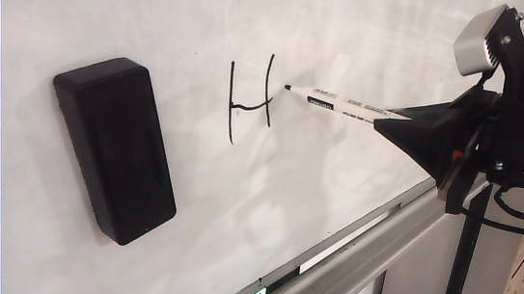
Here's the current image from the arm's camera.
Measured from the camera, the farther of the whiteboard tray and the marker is the whiteboard tray.
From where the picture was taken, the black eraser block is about 28.2 centimeters away.
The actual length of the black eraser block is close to 12.8 centimeters.
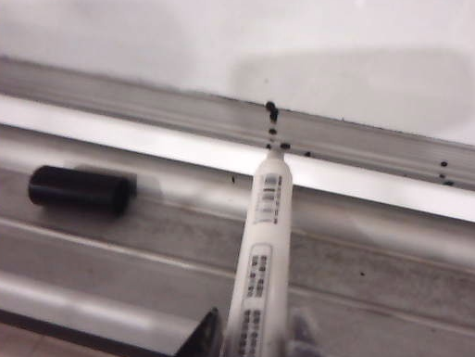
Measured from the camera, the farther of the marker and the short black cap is the short black cap.
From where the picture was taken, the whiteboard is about 12.4 centimeters away.
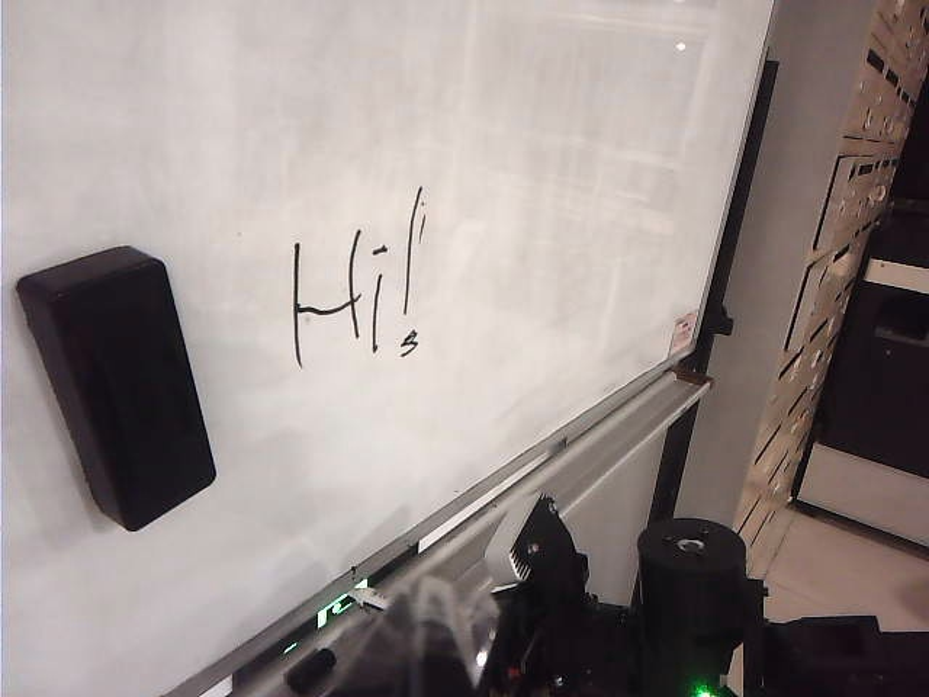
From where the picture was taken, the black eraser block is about 27.9 centimeters away.
